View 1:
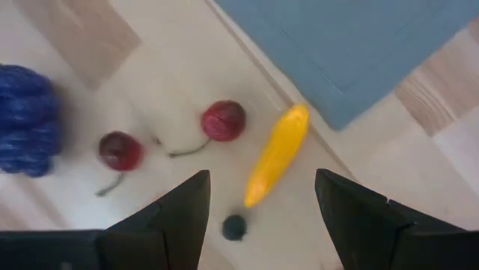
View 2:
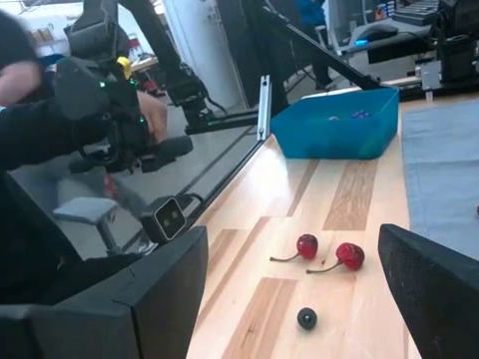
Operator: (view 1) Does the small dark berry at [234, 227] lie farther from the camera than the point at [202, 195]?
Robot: Yes.
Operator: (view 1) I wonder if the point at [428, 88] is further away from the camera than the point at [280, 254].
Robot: No.
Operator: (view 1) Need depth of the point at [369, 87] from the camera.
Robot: Maybe 12.9 centimeters.
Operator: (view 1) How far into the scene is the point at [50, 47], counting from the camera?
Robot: Its depth is about 14.8 centimeters.
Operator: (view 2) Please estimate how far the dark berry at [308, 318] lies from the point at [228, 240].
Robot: roughly 16.1 centimeters
